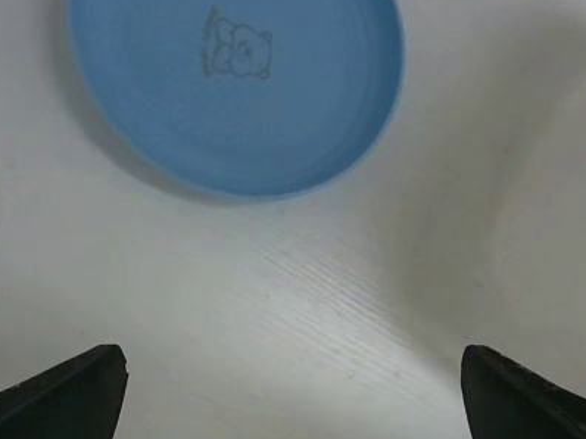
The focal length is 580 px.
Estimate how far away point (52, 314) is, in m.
0.314
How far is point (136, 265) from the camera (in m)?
0.329
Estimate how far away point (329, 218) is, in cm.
36.7
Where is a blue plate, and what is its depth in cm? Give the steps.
Position in the image: (234, 59)
Edges: (80, 65), (401, 65)
Size in the image = 401 − 80 = 321 px
Actual size ≈ 19.1 cm
Depth = focal length × actual size / size in the image = 580 × 19.1 / 321 = 34.5 cm
